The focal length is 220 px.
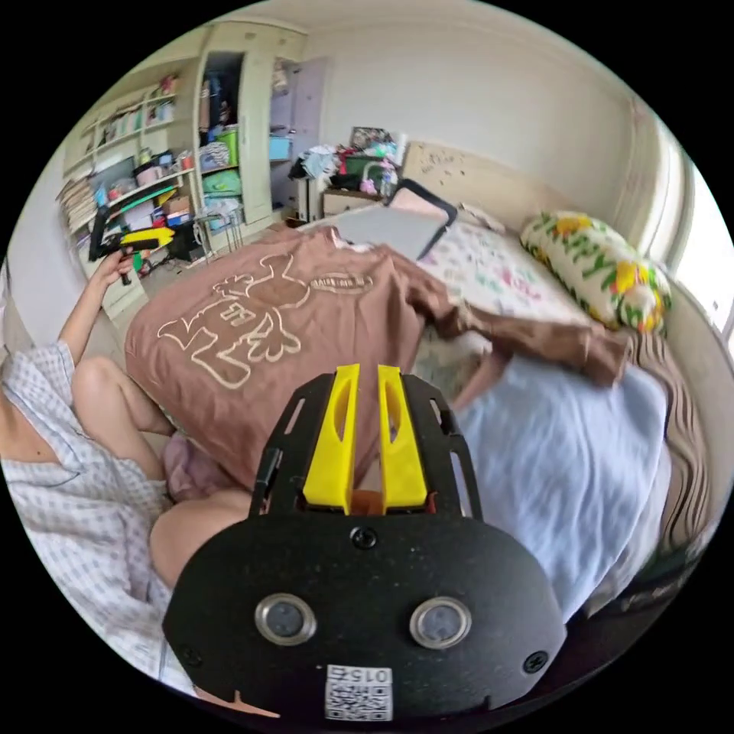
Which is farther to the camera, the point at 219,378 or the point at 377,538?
the point at 219,378

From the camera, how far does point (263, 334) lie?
370 millimetres

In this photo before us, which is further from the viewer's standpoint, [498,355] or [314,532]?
[498,355]

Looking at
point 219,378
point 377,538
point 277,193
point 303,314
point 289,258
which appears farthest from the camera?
point 277,193

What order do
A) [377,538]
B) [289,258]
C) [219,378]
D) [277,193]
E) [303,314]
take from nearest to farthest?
[377,538] → [219,378] → [303,314] → [289,258] → [277,193]

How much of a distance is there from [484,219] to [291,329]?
1.855 meters

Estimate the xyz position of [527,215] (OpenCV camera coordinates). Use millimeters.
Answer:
(1559, -1471, 1387)

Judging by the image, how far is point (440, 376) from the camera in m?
0.374

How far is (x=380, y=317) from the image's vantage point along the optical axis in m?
0.435

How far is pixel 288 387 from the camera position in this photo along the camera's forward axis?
0.311 metres

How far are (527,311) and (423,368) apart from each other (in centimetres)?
50.7

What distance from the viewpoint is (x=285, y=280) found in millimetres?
488

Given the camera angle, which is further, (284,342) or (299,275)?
(299,275)

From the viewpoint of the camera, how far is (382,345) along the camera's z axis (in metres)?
0.393

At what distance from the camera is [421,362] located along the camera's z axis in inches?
15.45

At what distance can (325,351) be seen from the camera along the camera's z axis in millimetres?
364

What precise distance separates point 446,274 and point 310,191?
6.823 ft

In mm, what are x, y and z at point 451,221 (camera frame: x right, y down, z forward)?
(653, -1107, 1320)

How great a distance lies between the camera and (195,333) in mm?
348

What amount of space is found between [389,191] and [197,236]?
1.771 m

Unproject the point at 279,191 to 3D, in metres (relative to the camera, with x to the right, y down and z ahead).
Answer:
(-1.200, -2.501, 2.288)

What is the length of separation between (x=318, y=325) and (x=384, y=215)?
46.29 inches
